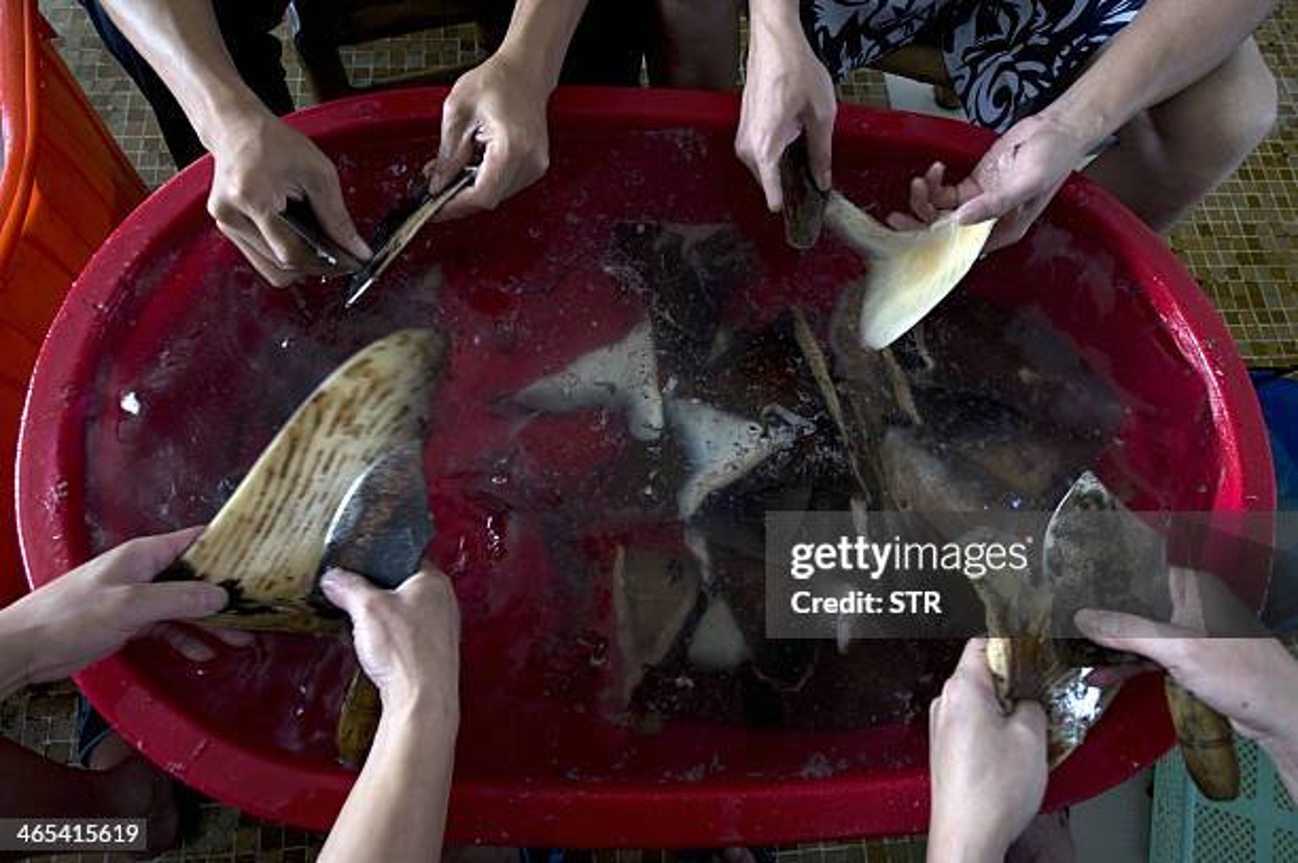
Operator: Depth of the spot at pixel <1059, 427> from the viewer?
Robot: It's roughly 1.49m from the lens.
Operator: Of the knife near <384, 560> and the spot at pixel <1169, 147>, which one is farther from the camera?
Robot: The spot at pixel <1169, 147> lies farther out.
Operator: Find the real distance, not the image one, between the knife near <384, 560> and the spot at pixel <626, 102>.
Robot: Around 0.48m.
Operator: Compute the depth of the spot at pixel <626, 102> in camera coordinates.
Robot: Around 1.44m.
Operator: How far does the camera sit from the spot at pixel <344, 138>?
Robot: Maybe 1.42m.
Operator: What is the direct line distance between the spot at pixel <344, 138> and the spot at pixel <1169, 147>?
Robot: About 0.78m, straight-line.
